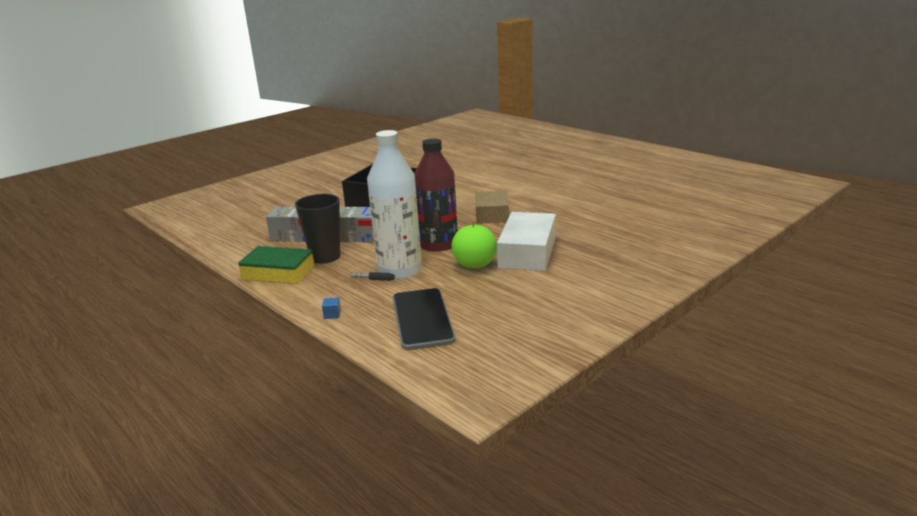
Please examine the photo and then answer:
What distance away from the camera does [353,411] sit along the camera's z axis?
2199 mm

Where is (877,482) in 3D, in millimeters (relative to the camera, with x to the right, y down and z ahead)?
(1098, 588, 1818)

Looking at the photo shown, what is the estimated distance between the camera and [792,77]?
3.837 metres

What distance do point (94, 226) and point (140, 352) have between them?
1490mm

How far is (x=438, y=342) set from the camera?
0.870 m

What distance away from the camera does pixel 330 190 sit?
4.647 ft

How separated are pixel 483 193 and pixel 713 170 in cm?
49.5

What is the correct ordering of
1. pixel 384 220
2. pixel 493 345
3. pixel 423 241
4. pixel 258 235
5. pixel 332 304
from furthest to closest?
pixel 258 235 → pixel 423 241 → pixel 384 220 → pixel 332 304 → pixel 493 345

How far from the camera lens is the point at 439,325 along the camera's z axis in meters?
0.902

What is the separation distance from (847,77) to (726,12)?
28.86 inches

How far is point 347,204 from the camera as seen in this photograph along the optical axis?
1287mm

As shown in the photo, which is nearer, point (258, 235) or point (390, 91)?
point (258, 235)

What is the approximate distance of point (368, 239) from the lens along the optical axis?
1168mm

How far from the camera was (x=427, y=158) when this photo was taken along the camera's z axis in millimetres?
1077

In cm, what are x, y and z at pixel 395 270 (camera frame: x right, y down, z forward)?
(-9.4, 1.9, 104.2)

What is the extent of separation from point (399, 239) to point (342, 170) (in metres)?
0.562

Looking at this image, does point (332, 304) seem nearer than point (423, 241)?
Yes
